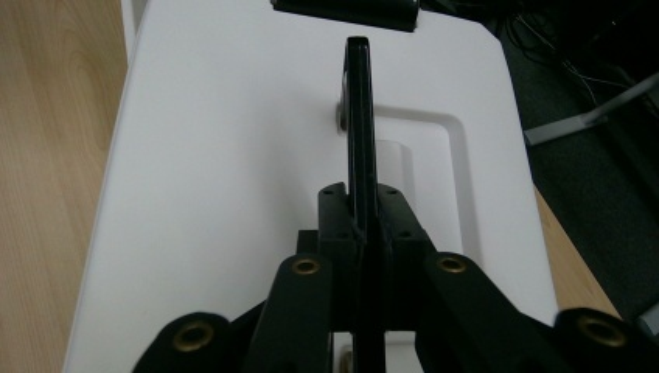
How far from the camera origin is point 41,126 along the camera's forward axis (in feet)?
1.087

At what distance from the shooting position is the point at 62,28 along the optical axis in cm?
37.4

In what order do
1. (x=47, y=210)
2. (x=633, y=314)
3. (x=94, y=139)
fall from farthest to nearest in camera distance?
(x=633, y=314) → (x=94, y=139) → (x=47, y=210)

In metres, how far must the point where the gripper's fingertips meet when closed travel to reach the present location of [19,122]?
0.385

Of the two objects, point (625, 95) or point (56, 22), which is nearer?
point (56, 22)

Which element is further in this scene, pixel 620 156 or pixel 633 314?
pixel 620 156

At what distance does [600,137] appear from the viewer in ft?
4.979

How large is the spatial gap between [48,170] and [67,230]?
2.54 inches

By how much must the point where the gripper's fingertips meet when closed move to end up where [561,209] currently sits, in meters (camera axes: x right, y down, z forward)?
(0.909, 0.083, 1.209)

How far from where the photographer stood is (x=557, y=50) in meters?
1.595

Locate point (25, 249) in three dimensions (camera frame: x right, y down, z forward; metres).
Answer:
(-0.264, 0.055, 0.293)

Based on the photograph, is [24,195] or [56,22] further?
[56,22]

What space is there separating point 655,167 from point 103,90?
82.53 inches

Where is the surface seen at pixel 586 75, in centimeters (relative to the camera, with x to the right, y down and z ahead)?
(122.5, -52.7, 159.2)

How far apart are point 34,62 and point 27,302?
0.244 m

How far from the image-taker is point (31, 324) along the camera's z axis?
0.905 ft

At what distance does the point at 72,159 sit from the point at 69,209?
51 millimetres

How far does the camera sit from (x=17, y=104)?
33.4cm

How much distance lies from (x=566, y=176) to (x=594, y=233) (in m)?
0.246

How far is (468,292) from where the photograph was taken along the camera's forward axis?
6.1cm

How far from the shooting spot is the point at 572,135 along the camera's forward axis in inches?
58.09

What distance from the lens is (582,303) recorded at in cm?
41.1

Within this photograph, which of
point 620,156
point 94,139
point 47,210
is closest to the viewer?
point 47,210

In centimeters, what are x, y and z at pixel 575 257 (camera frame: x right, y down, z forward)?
(31.8, 9.2, 43.2)

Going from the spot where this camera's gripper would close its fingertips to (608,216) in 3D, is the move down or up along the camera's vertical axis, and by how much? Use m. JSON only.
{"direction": "down", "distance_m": 0.118}

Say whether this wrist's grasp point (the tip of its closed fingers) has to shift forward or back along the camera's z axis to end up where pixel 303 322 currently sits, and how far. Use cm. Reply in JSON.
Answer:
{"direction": "back", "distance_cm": 5.7}

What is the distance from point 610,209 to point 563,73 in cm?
66.5
